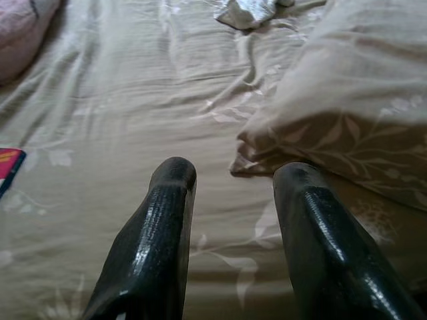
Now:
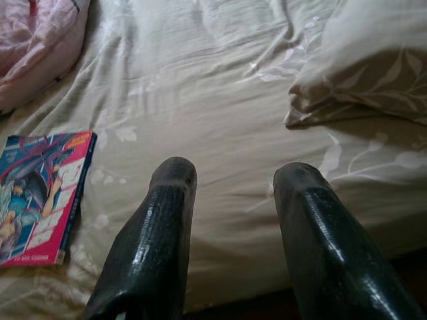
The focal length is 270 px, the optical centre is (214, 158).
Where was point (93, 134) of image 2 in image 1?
[21, 152]
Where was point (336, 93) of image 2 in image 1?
[283, 145]
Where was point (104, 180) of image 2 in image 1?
[20, 208]
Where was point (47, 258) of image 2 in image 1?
out of view
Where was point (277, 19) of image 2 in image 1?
[241, 60]
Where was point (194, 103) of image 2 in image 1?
[141, 134]
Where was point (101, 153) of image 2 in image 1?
[25, 175]
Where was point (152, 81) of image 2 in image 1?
[102, 104]
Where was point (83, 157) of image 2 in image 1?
[2, 178]
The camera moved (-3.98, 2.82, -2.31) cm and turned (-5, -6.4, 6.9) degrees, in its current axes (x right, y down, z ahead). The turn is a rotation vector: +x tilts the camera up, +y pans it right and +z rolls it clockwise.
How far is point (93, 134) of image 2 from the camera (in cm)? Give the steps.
Match in image 1: (21, 152)
Lens distortion: small
Corrected for the turn = (21, 152) rotated by (5, 6.4, -6.9) degrees = (62, 150)
Parallax in x = 62 - 93 = -31 px
Pixels from centre = 62 - 214 = -152 px
Depth = (focal length × move right - pixels from centre × move ahead) / parallax = (270 × (-3.98) - (-152) × (-2.31)) / (-31) = (-1074.6 - 351.12) / (-31) = -1425.72 / (-31) = 46.0 cm
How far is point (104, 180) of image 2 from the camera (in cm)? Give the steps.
Match in image 1: (20, 208)
Lens distortion: small
Corrected for the turn = (20, 208) rotated by (5, 6.4, -6.9) degrees = (70, 201)
Parallax in x = 70 - 104 = -34 px
Pixels from centre = 70 - 214 = -144 px
Depth = (focal length × move right - pixels from centre × move ahead) / parallax = (270 × (-3.98) - (-144) × (-2.31)) / (-34) = (-1074.6 - 332.64) / (-34) = -1407.24 / (-34) = 41.4 cm
